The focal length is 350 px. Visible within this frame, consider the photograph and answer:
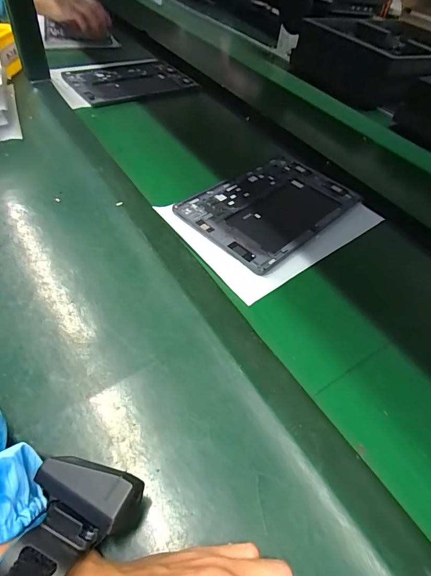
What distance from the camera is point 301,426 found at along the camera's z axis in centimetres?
30.6

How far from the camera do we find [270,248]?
0.46m

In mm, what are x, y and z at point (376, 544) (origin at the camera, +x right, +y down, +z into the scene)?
(118, 186, 255)

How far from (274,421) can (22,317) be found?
0.27 meters

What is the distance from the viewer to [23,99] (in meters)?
0.67

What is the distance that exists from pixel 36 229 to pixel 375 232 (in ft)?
1.53

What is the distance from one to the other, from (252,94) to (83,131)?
1.986ft

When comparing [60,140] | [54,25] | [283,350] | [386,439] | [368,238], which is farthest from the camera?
[54,25]

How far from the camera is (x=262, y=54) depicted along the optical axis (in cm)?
108.1

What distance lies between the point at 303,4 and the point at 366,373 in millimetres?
1127

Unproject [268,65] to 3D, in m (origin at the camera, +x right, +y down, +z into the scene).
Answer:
(0.154, -0.644, 1.016)

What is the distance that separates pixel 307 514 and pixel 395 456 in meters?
0.10

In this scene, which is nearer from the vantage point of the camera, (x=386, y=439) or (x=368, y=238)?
(x=386, y=439)

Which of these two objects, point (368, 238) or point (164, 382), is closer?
point (164, 382)

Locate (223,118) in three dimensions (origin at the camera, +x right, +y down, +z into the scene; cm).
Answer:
(1.6, -35.8, 74.4)

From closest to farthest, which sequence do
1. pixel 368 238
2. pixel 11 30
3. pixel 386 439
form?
pixel 386 439 → pixel 368 238 → pixel 11 30

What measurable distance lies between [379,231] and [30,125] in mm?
616

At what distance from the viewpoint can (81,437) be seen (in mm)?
290

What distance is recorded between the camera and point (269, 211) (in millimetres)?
518

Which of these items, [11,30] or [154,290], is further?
[11,30]

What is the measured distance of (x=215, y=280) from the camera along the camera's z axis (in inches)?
16.17

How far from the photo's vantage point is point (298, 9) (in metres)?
1.04

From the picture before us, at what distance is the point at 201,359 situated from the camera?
34.2 centimetres
